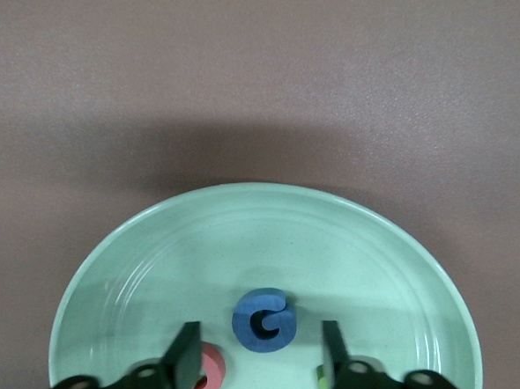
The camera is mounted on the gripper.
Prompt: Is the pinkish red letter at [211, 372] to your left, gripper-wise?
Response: yes

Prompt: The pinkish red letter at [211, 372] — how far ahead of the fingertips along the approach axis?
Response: about 0.7 cm

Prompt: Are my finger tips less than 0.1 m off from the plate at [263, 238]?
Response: yes

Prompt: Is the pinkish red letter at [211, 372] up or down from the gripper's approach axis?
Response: down

